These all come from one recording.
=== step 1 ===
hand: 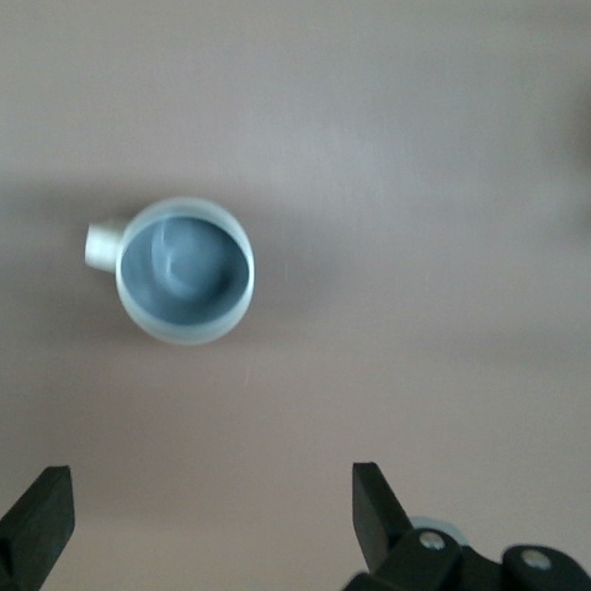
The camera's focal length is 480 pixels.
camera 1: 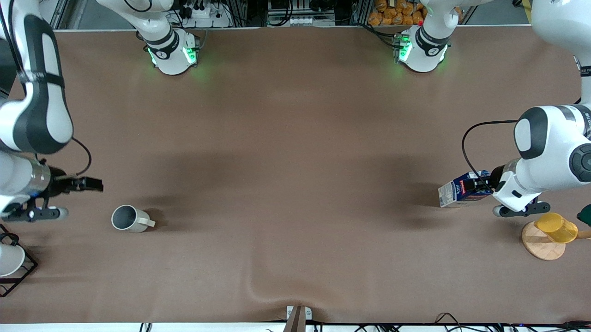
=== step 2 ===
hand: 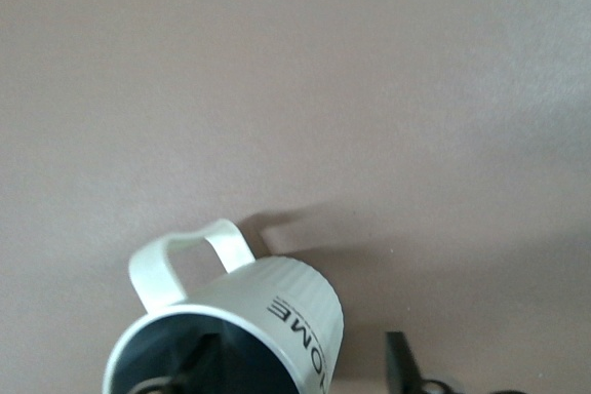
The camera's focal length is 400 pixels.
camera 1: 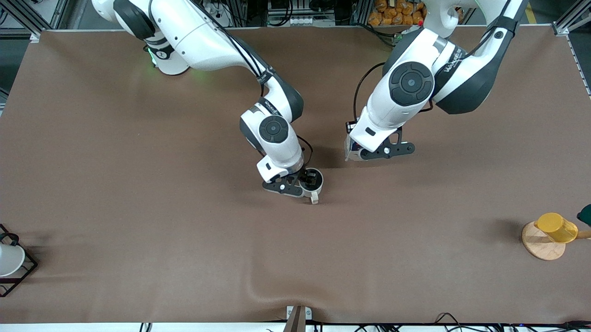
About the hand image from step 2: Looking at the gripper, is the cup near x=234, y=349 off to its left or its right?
left

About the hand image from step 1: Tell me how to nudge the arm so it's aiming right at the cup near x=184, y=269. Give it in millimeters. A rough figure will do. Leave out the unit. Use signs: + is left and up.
(35, 57)

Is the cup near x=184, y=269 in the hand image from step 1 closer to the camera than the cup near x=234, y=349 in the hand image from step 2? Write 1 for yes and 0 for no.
0

